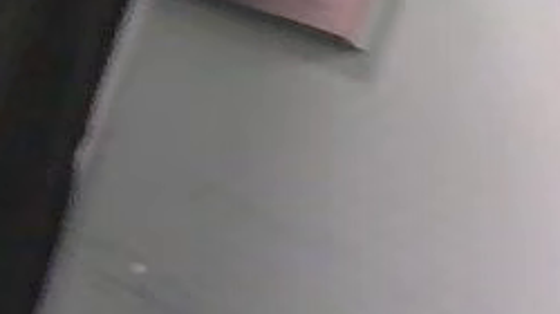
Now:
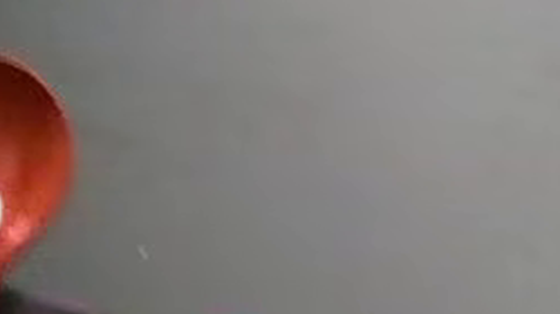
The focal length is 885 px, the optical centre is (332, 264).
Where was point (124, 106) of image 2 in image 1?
out of view
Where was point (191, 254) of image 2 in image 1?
out of view
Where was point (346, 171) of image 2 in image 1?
out of view
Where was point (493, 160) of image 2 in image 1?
out of view
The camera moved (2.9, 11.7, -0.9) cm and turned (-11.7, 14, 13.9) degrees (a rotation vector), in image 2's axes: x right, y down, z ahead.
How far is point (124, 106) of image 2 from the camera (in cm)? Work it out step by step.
In image 1: out of view, so can't triangulate
Depth by eye ≈ 83.9 cm
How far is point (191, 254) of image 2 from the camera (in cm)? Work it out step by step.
In image 1: out of view, so can't triangulate
Depth by eye ≈ 86.0 cm
